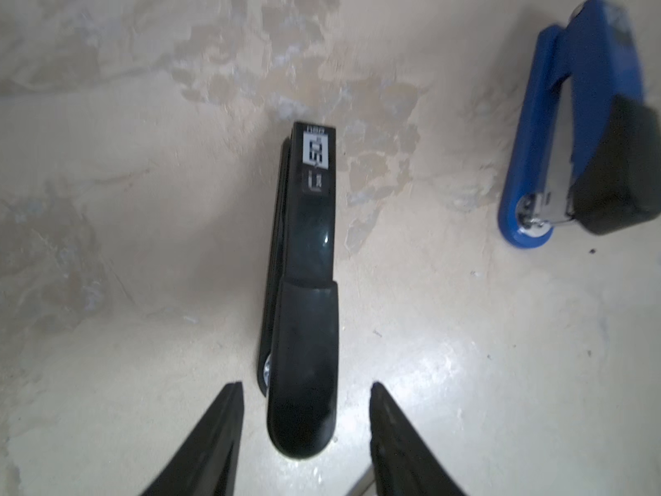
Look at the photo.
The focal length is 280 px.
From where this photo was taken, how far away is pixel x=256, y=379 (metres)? Approximately 0.17m
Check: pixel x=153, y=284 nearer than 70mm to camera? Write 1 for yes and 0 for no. 0
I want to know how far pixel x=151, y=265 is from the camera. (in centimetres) Approximately 16cm
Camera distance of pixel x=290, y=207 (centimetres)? Approximately 13cm
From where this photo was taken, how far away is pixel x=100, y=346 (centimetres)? Approximately 15cm
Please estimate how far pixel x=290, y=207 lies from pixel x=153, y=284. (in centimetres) Approximately 10cm
